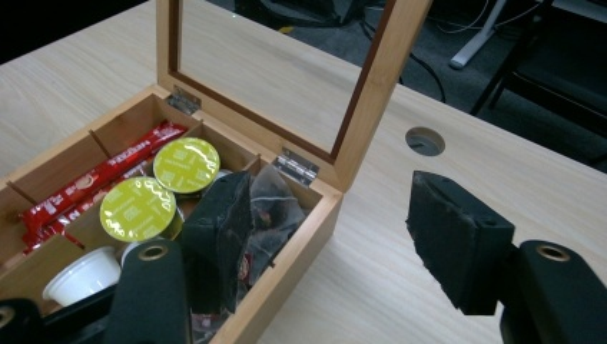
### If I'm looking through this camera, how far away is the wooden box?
Somewhere near 27 cm.

